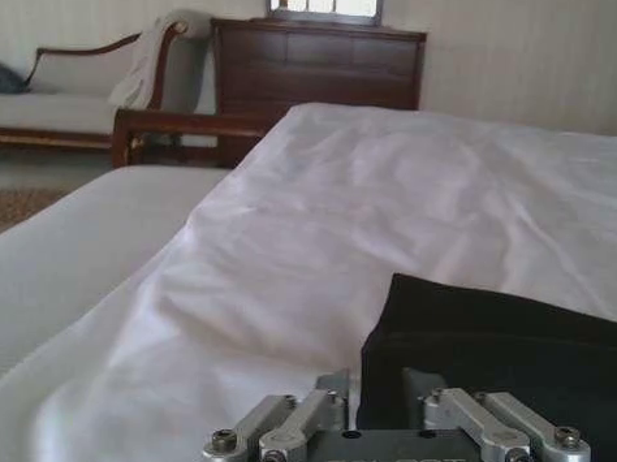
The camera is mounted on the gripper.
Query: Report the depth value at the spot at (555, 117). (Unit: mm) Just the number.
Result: 3346
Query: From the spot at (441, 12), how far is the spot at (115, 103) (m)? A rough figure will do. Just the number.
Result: 2.00
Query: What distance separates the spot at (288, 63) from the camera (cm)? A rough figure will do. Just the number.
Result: 291
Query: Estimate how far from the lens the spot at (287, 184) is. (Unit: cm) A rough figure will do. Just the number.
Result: 74
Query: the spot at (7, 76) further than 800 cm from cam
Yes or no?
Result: No.
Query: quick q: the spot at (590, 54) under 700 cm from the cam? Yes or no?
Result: Yes.
